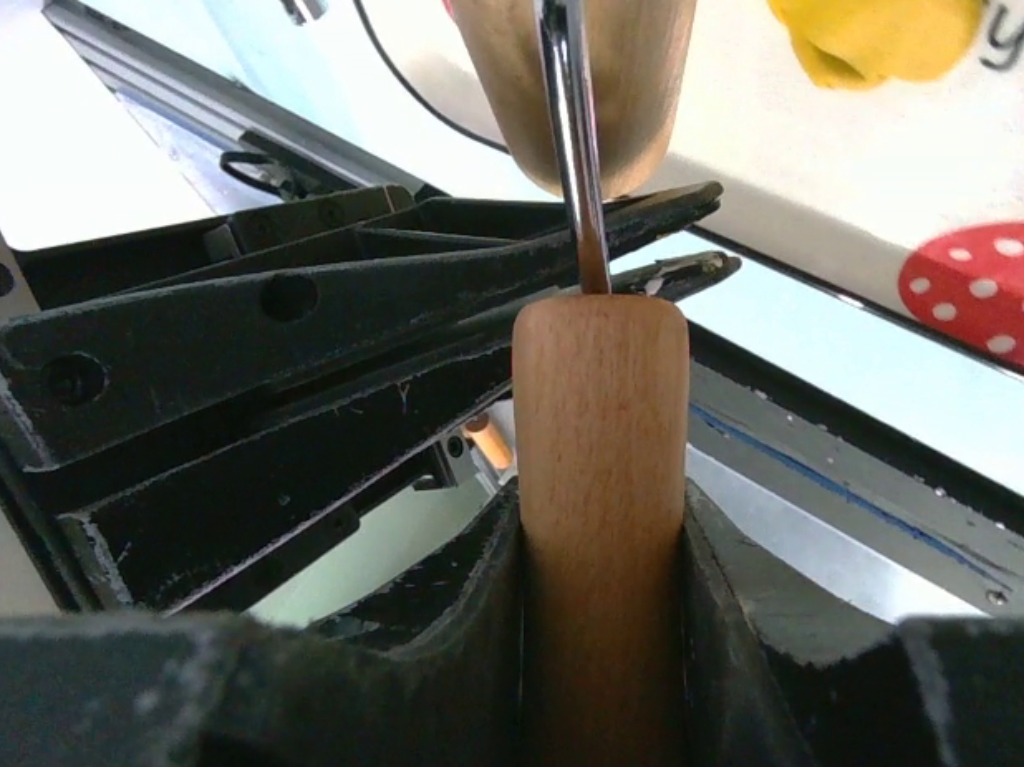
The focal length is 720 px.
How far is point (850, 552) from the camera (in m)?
0.503
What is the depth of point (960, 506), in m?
0.366
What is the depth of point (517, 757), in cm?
9.2
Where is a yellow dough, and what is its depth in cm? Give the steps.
Position in the image: (905, 40)
Endpoints: (801, 40), (973, 40)
Apparent span = 973 - 801 = 172 px
Physical span ≈ 4.4 cm
Distance = focal length · physical span / apparent span = 720 · 4.4 / 172 = 18.4 cm
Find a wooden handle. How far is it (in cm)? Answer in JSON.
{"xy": [597, 343], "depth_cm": 10.5}
